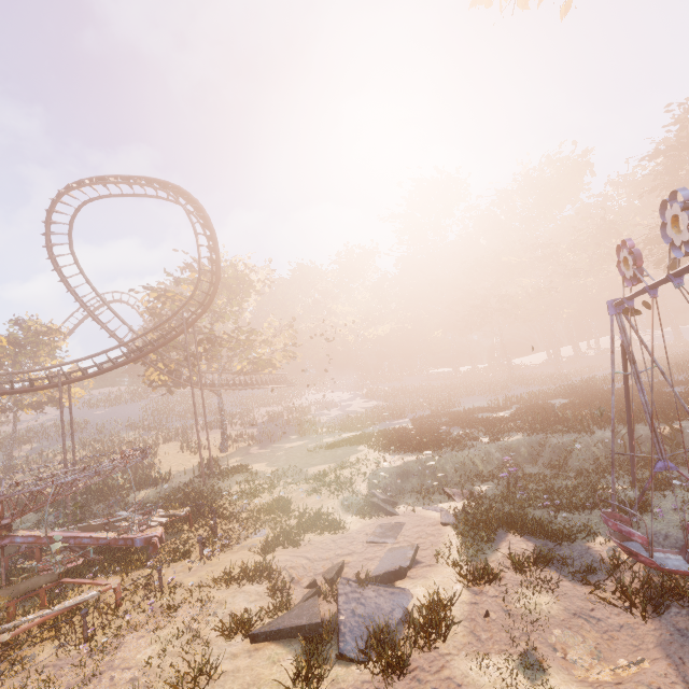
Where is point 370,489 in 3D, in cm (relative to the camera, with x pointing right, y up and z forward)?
(125, -689, 1639)

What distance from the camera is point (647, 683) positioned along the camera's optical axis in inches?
206

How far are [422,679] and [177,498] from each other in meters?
18.2

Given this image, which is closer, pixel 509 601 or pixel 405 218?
pixel 509 601

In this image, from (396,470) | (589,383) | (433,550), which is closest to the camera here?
(433,550)

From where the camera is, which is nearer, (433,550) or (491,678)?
(491,678)

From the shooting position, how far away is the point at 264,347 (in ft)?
116

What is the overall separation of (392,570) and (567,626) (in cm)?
399

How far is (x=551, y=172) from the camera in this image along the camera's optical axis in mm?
61156

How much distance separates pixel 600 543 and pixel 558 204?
2427 inches

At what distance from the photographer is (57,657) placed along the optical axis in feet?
26.2

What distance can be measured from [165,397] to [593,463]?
67.4 meters

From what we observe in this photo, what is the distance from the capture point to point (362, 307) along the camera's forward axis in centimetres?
6269

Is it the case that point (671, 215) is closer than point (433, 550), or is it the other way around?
point (671, 215)

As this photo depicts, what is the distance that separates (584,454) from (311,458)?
55.7 ft

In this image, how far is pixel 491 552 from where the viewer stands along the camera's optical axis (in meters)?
9.58

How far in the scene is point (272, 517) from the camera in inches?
550

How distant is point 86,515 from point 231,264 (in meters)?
22.5

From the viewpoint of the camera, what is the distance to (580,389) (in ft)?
108

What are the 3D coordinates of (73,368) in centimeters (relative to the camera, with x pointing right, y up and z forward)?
(-3200, -286, 4072)

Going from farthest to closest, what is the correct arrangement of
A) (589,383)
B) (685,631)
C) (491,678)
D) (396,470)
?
(589,383) > (396,470) > (685,631) > (491,678)

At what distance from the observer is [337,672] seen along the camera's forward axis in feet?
21.2

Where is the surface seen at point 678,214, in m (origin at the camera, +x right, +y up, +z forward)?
(5.67, 2.20, 5.84)
